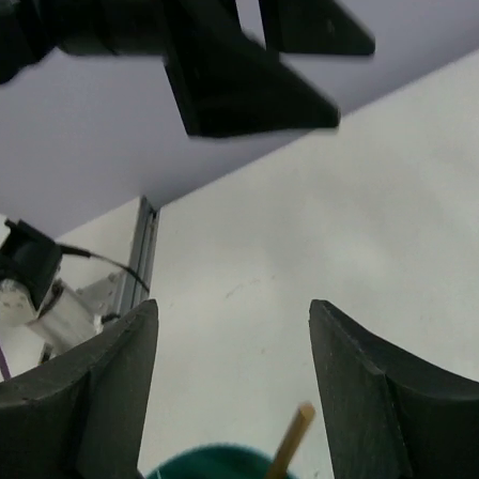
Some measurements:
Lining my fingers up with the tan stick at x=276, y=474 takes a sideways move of 2.2 cm to the right.
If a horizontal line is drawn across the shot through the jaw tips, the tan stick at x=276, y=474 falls below it.
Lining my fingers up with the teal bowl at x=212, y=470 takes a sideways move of 1.4 cm to the left.
